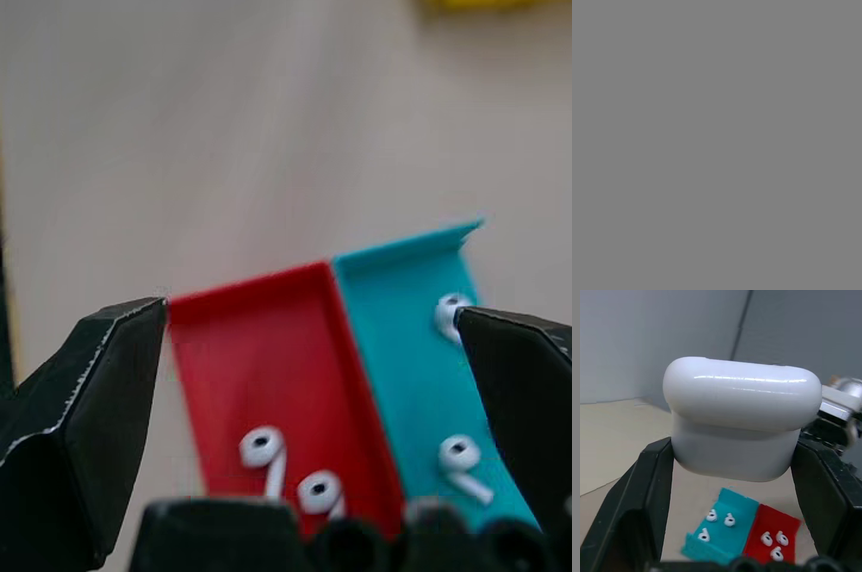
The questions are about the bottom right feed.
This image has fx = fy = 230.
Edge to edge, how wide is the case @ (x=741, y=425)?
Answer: 4.6 cm
